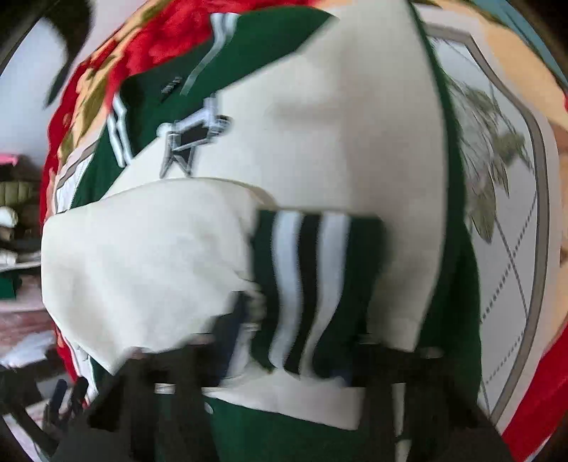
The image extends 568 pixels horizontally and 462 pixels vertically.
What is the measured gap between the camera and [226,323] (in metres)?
0.08

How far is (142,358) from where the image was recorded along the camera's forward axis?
5.7 cm

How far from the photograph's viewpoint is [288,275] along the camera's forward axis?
8.7 cm

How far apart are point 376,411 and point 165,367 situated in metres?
0.07

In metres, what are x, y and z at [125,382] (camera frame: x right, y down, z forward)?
(-0.051, 0.046, 0.046)

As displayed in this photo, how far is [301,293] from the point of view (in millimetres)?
85

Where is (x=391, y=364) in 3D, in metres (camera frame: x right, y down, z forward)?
(0.037, 0.041, 0.058)

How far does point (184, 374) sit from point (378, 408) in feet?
0.19

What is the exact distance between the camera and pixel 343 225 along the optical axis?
0.08 m

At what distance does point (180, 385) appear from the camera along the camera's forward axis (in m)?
0.05

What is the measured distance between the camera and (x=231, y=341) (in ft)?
0.24

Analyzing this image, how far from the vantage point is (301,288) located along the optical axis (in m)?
0.09

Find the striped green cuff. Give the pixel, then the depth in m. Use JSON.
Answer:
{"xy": [312, 284], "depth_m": 0.083}
